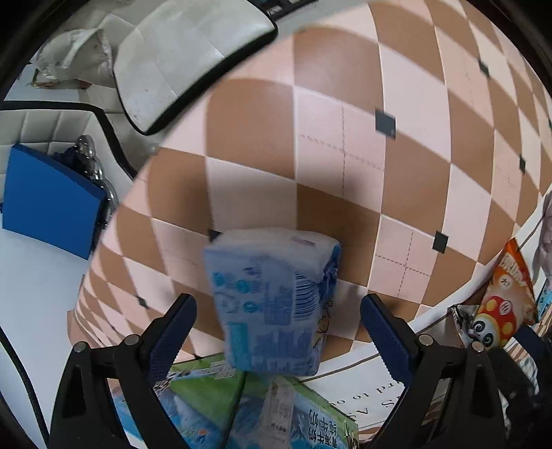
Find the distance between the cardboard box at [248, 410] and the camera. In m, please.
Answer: Approximately 0.114 m.
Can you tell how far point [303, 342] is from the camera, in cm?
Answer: Approximately 10.7 cm.
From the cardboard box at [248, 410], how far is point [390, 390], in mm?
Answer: Approximately 164 mm.
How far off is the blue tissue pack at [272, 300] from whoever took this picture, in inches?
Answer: Approximately 3.8 in.
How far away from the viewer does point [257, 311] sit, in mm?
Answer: Approximately 101 mm.
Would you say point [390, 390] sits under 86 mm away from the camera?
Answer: Nope.
